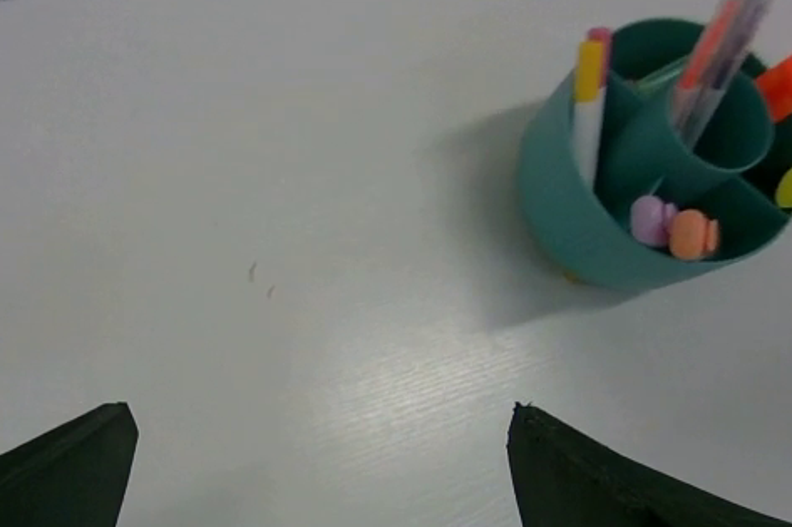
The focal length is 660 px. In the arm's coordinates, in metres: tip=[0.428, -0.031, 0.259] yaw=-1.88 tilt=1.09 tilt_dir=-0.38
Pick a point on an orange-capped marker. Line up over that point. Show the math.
Orange-capped marker: at (791, 84)
Where the gripper would land: (279, 458)
Error right in the picture ≈ 0.259 m
Error up in the picture ≈ 0.185 m
Picture right, in the arm's axes = (cos(yaw), sin(yaw)) = (cos(-1.88), sin(-1.88)) = (-0.304, -0.953)
Picture up, in the arm's axes = (-sin(yaw), cos(yaw)) = (0.953, -0.304)
Move = error right × picture right + error up × picture up = 0.259 × (-0.304, -0.953) + 0.185 × (0.953, -0.304) = (0.098, -0.303) m
New position = tip + move = (0.428, -0.031) + (0.098, -0.303) = (0.526, -0.334) m
Length of the move = √(0.098² + (-0.303)²) = 0.318 m
Lined up to begin with (within 0.02 m)? 0.318 ≥ 0.02, so no
